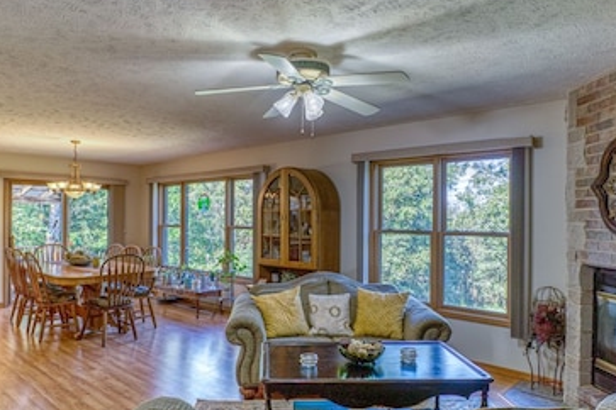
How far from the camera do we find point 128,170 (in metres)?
8.44

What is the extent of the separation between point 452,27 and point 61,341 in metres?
4.96

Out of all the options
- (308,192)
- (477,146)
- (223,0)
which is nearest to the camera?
(223,0)

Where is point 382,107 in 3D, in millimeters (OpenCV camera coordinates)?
(660, -862, 4298)

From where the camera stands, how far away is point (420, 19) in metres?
2.40

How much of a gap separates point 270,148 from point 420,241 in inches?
97.8

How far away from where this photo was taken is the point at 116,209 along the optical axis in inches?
328

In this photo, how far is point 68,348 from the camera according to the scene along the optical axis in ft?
15.9

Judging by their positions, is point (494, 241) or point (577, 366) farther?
point (494, 241)

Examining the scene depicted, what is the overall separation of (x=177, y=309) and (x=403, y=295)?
421cm

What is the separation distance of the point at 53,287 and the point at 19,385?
6.47ft

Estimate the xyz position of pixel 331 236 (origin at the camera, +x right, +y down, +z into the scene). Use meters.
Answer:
(0.27, 0.37, 5.46)

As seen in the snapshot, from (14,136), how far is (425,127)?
4.75 m

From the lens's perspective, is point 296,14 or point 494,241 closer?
point 296,14

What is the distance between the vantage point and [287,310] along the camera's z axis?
3.95 m

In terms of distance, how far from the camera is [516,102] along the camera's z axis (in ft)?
13.6

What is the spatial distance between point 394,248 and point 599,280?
6.56 ft

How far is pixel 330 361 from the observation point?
2.93 metres

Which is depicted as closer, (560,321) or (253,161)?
(560,321)

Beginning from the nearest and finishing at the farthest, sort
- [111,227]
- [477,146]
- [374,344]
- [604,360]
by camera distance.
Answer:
1. [374,344]
2. [604,360]
3. [477,146]
4. [111,227]

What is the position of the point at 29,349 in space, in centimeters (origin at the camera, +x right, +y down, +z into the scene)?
(-290, 151, 474)

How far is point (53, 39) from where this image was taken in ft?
8.53

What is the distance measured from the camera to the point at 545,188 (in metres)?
4.14
